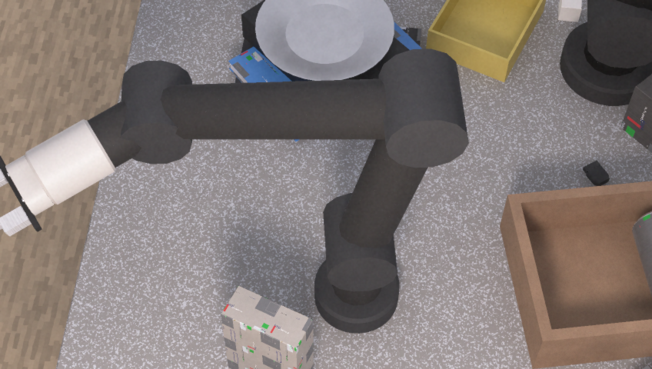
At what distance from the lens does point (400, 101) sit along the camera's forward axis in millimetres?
1113

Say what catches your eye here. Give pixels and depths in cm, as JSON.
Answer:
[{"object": "plate", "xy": [324, 36], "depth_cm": 158.8}, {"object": "cube", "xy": [570, 10], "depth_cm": 169.4}]

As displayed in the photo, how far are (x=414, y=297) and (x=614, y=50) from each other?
42.1cm

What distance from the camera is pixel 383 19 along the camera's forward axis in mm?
1591

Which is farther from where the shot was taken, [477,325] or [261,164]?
[261,164]

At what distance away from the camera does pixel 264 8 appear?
1.597 metres

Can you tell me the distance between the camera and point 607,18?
150.3cm

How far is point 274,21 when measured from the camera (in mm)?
1593

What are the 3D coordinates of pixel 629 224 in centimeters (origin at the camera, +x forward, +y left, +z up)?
(152.1, -38.9, -5.2)

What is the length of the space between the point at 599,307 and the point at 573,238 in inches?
3.92

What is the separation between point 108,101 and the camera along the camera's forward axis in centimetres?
259.7

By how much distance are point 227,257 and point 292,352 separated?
277 millimetres

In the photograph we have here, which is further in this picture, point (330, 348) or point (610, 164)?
point (610, 164)

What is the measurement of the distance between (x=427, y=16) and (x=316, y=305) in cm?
49.9

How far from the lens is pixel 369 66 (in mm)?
1543

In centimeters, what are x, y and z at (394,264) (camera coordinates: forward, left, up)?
(131.7, -7.6, -8.9)

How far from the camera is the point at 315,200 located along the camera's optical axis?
1541 mm
